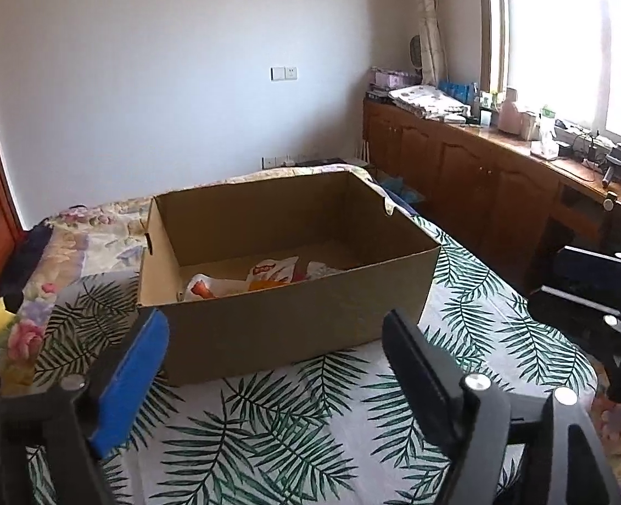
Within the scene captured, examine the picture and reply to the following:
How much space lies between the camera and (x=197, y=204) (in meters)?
0.458

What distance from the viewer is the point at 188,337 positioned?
28.4 centimetres

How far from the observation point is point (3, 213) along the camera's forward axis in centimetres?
81.8

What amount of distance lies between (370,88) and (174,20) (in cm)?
139.6

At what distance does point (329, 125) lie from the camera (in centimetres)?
224.0

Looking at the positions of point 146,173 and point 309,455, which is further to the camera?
point 146,173

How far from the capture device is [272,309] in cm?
29.7

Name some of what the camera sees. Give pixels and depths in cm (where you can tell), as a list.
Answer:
- cardboard box (301, 326): 32.7 cm
- snack packets (229, 287)

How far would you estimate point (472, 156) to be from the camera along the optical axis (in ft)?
4.793

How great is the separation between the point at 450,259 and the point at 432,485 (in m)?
0.373

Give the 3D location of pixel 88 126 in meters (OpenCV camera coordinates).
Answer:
(-1.332, -0.744, 1.612)

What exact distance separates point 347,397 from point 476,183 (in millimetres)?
1475

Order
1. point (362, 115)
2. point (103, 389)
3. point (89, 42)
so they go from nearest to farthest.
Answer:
point (103, 389) → point (89, 42) → point (362, 115)

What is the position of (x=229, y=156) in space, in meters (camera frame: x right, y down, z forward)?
(-0.527, -0.622, 2.096)

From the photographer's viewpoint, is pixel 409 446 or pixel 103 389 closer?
pixel 103 389

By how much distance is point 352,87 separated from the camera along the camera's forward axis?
2.146m

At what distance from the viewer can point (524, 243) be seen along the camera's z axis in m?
1.283

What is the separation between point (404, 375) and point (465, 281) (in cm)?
43.7
